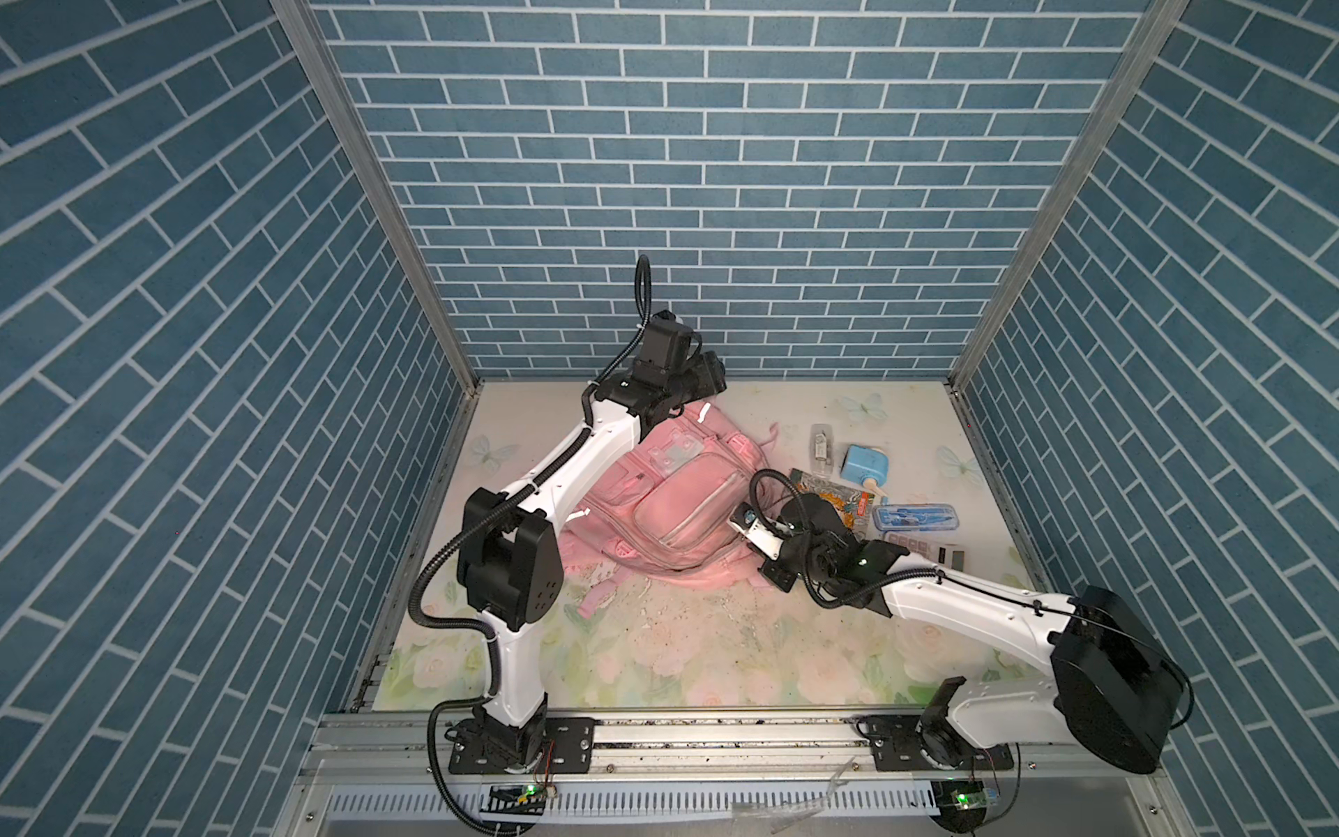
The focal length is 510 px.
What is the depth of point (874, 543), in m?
0.650
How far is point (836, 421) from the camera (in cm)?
116.4
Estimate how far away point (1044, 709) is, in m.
0.503
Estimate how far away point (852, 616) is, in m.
0.882
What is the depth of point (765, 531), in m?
0.739
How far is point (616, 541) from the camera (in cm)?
92.4
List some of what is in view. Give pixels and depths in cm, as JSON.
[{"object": "blue pencil sharpener", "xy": [860, 463], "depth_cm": 102.5}, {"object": "blue geometry set case", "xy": [893, 517], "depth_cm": 99.1}, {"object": "clear plastic eraser case", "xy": [823, 435], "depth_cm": 111.6}]
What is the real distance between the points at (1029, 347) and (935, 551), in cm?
45.6
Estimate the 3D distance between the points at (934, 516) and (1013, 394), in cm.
32.5
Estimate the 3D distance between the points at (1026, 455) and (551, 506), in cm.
96.4
